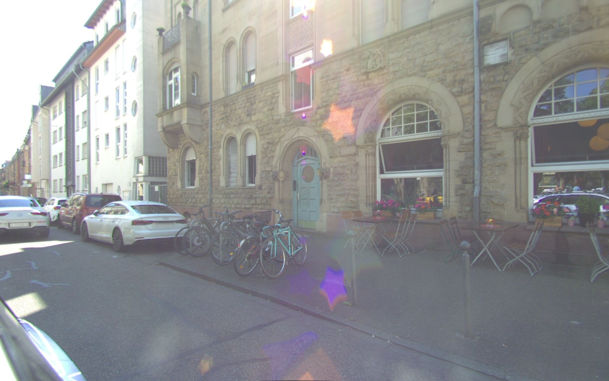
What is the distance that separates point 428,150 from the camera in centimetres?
1349

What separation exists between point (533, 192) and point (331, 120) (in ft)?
17.3

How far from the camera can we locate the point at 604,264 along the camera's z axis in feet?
17.8

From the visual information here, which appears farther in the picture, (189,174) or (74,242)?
(189,174)

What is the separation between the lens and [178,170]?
16212 millimetres

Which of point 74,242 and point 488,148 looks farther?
point 74,242

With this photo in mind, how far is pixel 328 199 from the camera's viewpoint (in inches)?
377

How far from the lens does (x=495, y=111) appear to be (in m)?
6.59

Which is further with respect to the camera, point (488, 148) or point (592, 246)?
point (488, 148)

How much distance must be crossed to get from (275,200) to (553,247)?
25.4ft

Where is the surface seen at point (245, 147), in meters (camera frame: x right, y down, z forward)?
(-2.17, -1.65, 12.66)

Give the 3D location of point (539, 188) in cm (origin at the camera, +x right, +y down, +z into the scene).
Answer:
(483, -2, 637)

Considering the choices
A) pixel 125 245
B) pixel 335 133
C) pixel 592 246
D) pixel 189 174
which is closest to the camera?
pixel 592 246

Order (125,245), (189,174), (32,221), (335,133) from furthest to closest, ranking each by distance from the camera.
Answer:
(189,174)
(32,221)
(335,133)
(125,245)

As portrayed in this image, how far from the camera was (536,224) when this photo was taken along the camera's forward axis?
633 cm

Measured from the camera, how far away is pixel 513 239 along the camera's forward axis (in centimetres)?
634

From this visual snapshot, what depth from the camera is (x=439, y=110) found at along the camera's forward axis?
744cm

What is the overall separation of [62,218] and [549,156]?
1696 centimetres

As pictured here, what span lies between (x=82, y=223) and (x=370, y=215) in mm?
9404

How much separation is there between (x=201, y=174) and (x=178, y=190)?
2367 mm

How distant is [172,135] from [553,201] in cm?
1550

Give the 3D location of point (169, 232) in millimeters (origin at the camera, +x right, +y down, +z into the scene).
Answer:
(-3634, 1176, 8811)

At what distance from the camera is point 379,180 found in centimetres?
878
